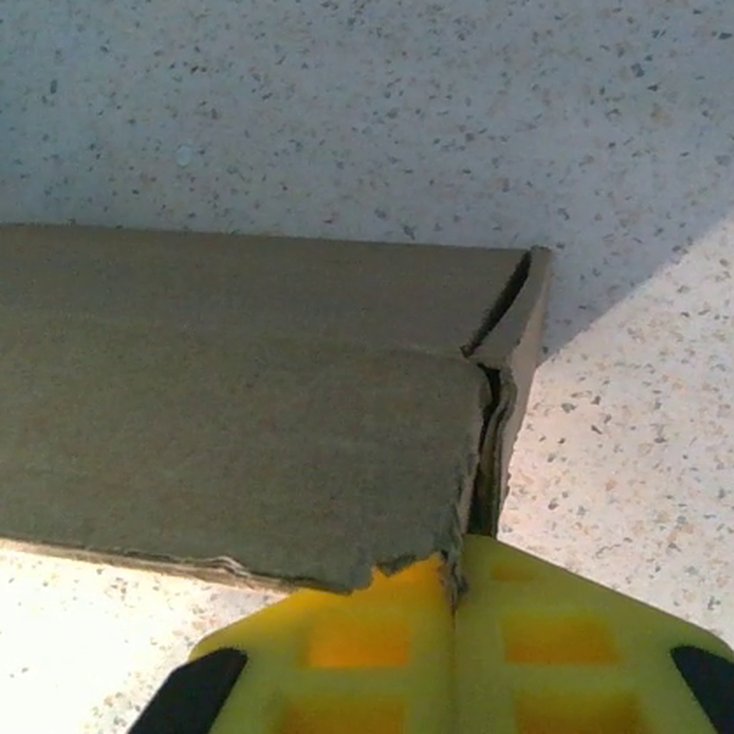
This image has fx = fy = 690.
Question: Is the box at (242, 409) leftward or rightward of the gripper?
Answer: Left.

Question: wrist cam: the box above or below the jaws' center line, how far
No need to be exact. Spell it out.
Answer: Up by nineteen millimetres.

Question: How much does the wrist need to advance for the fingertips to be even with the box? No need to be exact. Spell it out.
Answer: Eleven millimetres.

